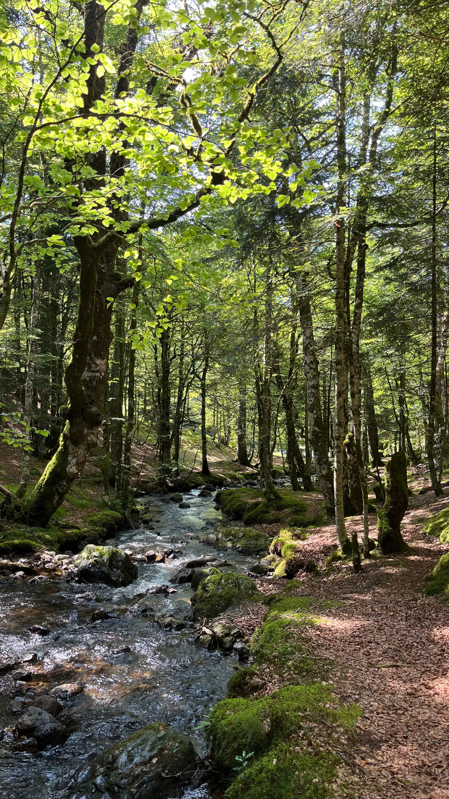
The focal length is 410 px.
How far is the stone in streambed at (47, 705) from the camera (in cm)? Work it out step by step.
Opposite edges: (35, 697), (61, 710)
Physical size ≈ 35.9 cm
Size in the image = √((61 - 35)² + (710 - 697)²) = 29 px
Depth = focal length · physical size / size in the image = 410 · 35.9 / 29 = 507.6 cm
